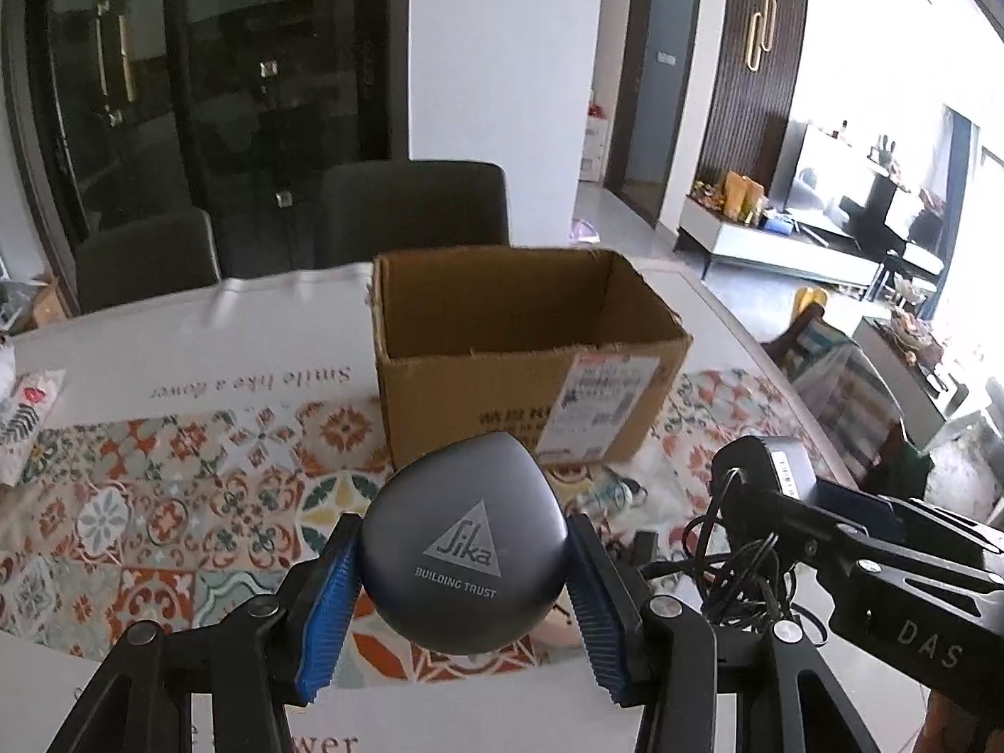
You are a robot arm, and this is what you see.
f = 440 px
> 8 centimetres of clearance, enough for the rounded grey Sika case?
yes
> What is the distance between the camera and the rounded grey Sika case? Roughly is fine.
Maybe 9 centimetres.
